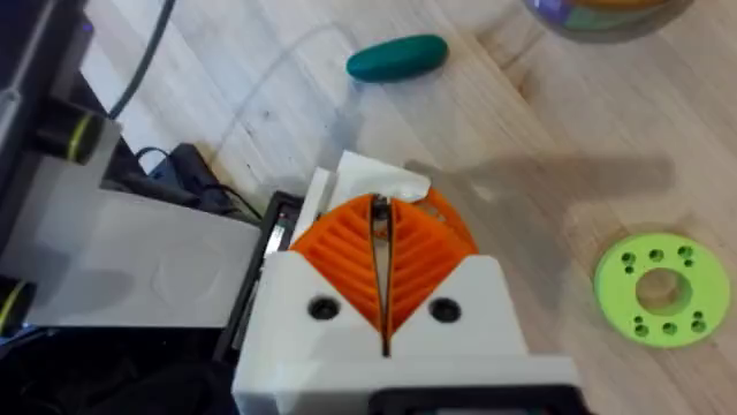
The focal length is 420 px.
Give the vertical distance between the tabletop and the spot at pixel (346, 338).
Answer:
about 30.4 cm
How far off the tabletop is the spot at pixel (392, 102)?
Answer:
about 0.0 cm
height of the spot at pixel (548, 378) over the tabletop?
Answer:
about 30.5 cm
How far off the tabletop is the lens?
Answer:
about 38.2 cm
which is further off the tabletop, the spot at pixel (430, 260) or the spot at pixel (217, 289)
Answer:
the spot at pixel (430, 260)
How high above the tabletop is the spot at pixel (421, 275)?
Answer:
about 27.7 cm
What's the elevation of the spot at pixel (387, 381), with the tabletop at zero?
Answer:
about 31.3 cm
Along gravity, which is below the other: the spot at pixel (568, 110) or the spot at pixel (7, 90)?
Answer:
the spot at pixel (568, 110)
